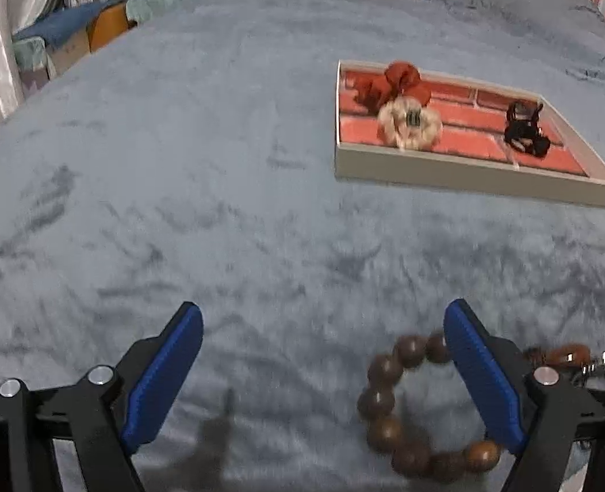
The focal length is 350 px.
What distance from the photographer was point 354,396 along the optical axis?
0.181m

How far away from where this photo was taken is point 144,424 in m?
0.069

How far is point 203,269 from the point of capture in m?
0.236

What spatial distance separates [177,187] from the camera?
0.292 metres

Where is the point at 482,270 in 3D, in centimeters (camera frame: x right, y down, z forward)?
(13.2, 2.1, 23.7)

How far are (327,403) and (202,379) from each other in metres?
0.069

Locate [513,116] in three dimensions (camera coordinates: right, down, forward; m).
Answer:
(0.281, -0.166, 0.388)

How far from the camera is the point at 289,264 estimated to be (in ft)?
0.794

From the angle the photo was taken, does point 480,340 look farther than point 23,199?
No

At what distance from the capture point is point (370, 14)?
0.826 meters

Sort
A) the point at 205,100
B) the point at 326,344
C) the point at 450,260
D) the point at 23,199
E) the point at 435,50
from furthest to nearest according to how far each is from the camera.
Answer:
the point at 435,50 > the point at 205,100 > the point at 23,199 > the point at 450,260 > the point at 326,344

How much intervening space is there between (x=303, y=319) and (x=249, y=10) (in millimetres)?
908

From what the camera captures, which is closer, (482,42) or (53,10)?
(482,42)

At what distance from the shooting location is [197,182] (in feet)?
0.976

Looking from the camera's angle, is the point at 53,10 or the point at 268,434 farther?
the point at 53,10

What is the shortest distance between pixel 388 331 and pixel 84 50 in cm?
194.7

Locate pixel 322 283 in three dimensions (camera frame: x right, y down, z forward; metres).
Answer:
(0.013, 0.025, 0.232)

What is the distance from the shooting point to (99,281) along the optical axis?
0.725ft

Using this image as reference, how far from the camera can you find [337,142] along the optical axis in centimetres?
28.6

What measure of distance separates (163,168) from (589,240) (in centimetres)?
41.5

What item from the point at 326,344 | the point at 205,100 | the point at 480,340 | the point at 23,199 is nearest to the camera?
the point at 480,340

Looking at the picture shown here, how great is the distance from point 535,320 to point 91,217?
353 mm

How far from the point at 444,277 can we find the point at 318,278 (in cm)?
8.8
